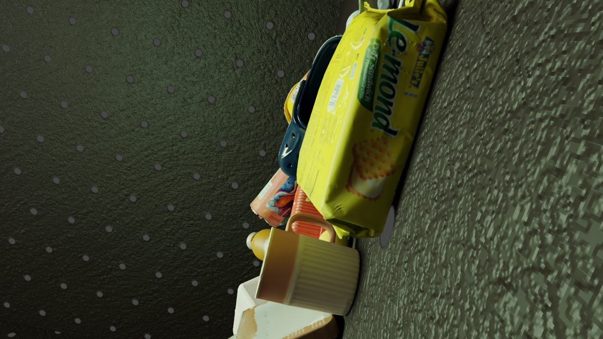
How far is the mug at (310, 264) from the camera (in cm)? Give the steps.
Edges: (255, 255), (359, 255)
Physical span ≈ 12.4 cm
Span in pixels = 359 - 255 = 104 px
Focal length ≈ 430 px
Depth = focal length · physical span / span in pixels = 430 · 12.4 / 104 = 51.3 cm
